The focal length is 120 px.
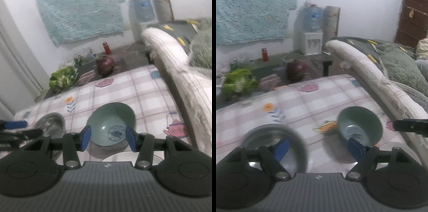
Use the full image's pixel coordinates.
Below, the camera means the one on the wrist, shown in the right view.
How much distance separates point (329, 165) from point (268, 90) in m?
0.397

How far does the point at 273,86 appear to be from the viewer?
0.510m

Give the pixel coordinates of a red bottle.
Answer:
(264, 54)

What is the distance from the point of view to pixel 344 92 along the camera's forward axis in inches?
16.82

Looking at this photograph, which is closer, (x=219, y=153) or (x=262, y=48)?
(x=219, y=153)

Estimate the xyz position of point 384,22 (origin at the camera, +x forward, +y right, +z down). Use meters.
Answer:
(1.862, 1.338, -1.783)

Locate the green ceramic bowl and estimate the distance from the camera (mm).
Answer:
(359,125), 312 mm

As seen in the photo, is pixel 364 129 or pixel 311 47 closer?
pixel 364 129

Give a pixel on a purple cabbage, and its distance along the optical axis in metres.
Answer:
(296, 68), 0.498 metres

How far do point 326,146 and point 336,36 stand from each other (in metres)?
1.910

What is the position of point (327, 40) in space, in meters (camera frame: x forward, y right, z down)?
(1.720, 0.093, -1.044)

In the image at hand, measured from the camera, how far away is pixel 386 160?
0.258ft

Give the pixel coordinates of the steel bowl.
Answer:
[275, 140]

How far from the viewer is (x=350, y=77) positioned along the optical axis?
0.501 m

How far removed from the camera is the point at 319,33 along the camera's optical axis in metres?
1.518

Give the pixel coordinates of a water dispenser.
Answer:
[312,33]

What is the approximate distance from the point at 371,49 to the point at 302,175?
2.614 feet

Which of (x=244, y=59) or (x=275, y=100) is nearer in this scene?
(x=275, y=100)

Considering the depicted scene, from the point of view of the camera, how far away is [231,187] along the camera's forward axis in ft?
0.121

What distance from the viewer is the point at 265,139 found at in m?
0.248

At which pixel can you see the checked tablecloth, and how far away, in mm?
(317, 101), 386 mm

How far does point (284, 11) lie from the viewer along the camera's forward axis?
1279 millimetres

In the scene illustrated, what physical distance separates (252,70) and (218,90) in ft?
3.286
